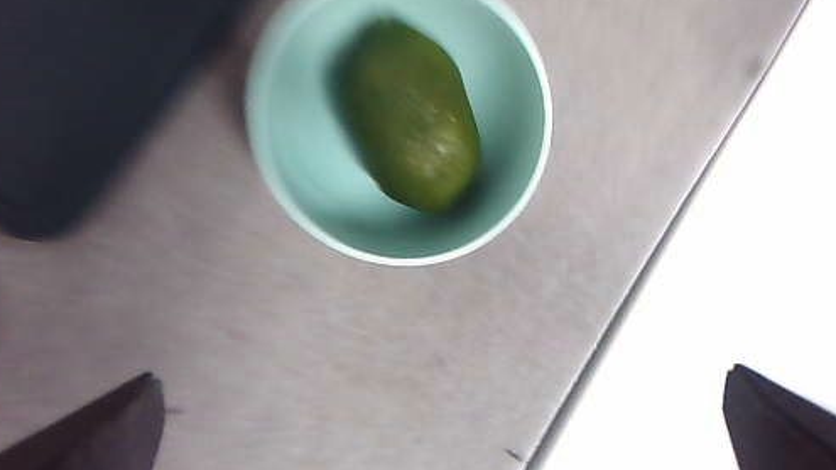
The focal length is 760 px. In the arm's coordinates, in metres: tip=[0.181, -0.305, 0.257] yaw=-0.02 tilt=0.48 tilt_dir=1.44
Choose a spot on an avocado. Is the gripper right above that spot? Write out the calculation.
Avocado: pixel (409, 119)
Spot straight below the gripper: (421, 327)
Offset right in the image ~ -0.005 m
Offset up in the image ~ 0.087 m
Image right, in the arm's axes = (cos(yaw), sin(yaw)) = (cos(-0.02), sin(-0.02)) = (1.000, -0.020)
Image up, in the arm's axes = (-sin(yaw), cos(yaw)) = (0.020, 1.000)
Move = offset right * image right + offset up * image up = -0.005 * (1.000, -0.020) + 0.087 * (0.020, 1.000) = (-0.003, 0.087) m
New position = tip + move = (0.181, -0.305) + (-0.003, 0.087) = (0.178, -0.218) m
Length of the move = sqrt((-0.003)**2 + 0.087**2) = 0.087 m
Lined up (within 0.02 m)? 0.087 >= 0.02, so no
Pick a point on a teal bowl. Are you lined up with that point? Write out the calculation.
Teal bowl: pixel (316, 174)
Spot straight below the gripper: (421, 327)
Offset right in the image ~ -0.046 m
Offset up in the image ~ 0.069 m
Image right, in the arm's axes = (cos(yaw), sin(yaw)) = (cos(-0.02), sin(-0.02)) = (1.000, -0.020)
Image up, in the arm's axes = (-sin(yaw), cos(yaw)) = (0.020, 1.000)
Move = offset right * image right + offset up * image up = -0.046 * (1.000, -0.020) + 0.069 * (0.020, 1.000) = (-0.045, 0.070) m
New position = tip + move = (0.181, -0.305) + (-0.045, 0.070) = (0.136, -0.235) m
Length of the move = sqrt((-0.045)**2 + 0.070**2) = 0.083 m
Lined up (within 0.02 m)? 0.083 >= 0.02, so no
